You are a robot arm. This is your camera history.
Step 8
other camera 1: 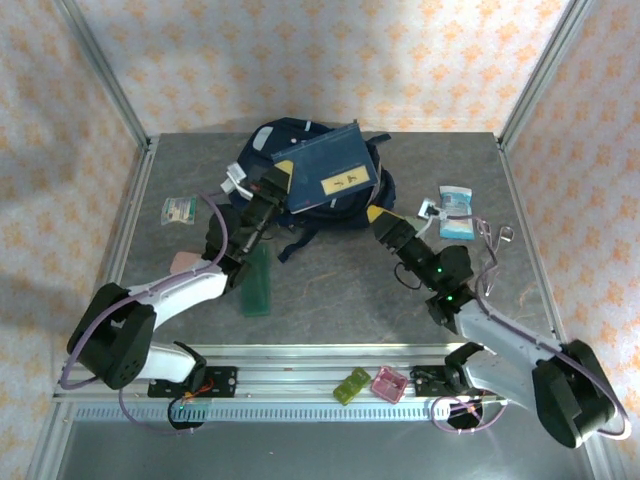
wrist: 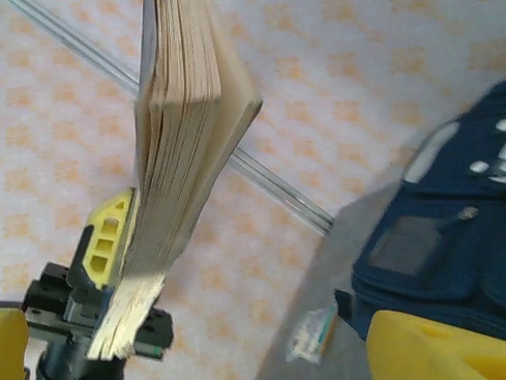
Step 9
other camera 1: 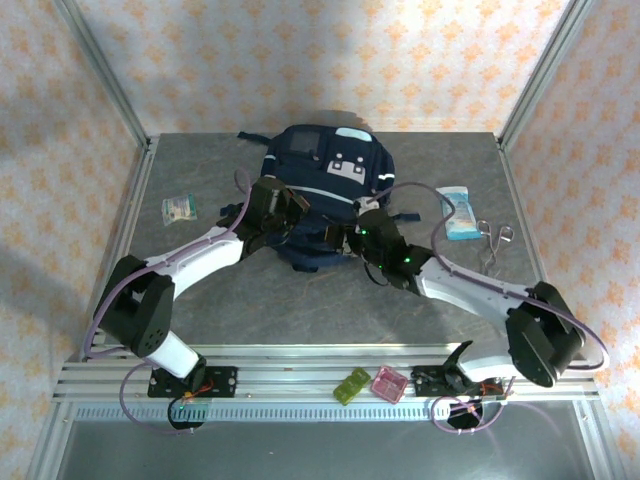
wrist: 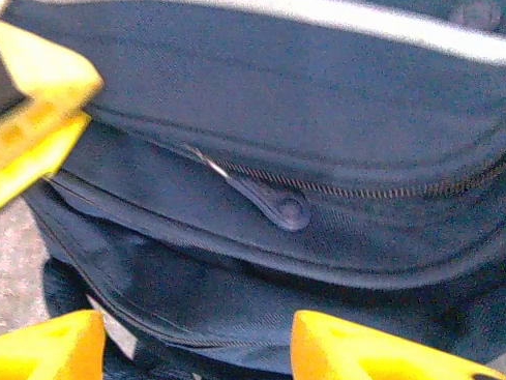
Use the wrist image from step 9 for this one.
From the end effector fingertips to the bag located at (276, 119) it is 78 millimeters.
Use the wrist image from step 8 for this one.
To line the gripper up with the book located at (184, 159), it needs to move 4 millimeters to the left.
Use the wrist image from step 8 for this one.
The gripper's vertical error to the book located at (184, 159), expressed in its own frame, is 31 millimeters up.
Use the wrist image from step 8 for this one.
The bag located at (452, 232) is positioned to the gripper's right.
